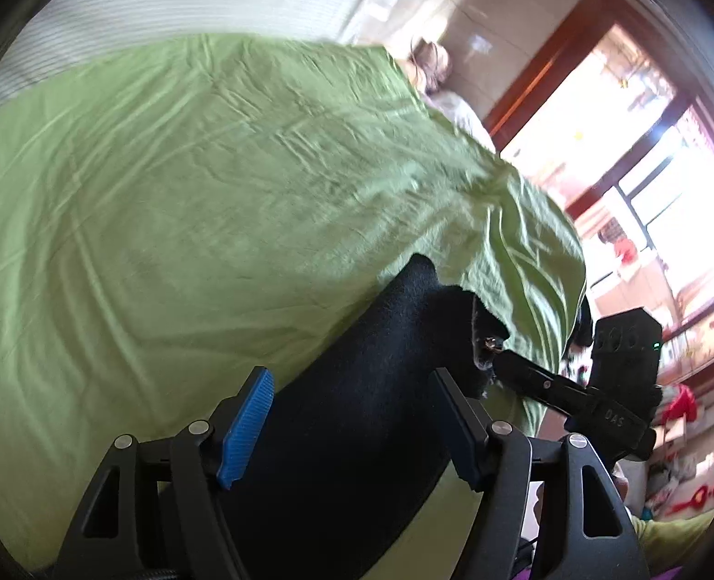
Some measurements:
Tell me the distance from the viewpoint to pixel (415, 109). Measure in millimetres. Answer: about 433 mm
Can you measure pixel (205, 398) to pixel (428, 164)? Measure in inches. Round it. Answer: about 14 in
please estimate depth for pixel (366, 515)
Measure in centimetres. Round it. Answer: about 12 cm
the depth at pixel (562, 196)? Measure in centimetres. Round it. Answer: about 155 cm
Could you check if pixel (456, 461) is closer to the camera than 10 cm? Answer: yes
